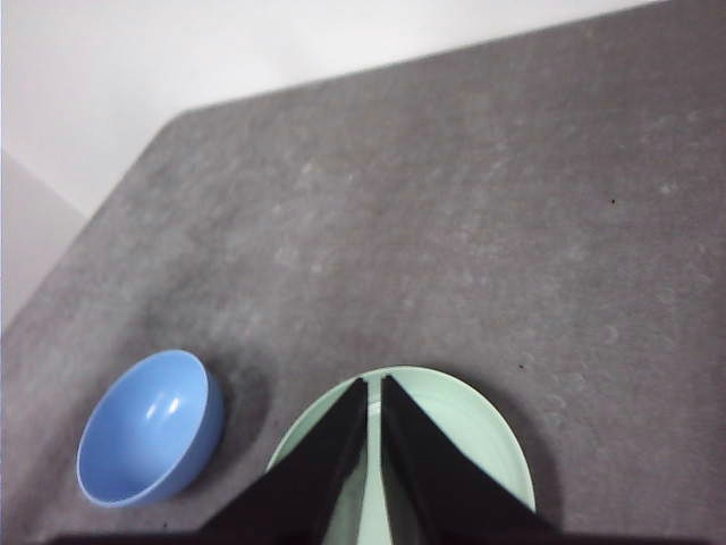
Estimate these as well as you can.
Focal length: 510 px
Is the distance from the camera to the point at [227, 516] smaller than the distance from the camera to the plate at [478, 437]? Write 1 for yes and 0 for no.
1
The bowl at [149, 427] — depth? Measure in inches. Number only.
19.2
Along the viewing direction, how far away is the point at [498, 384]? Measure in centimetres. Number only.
37.4
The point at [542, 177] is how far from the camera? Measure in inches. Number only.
18.7
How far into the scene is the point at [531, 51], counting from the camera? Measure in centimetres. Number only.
59.9
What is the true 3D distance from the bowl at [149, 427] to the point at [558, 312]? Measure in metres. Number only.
0.384
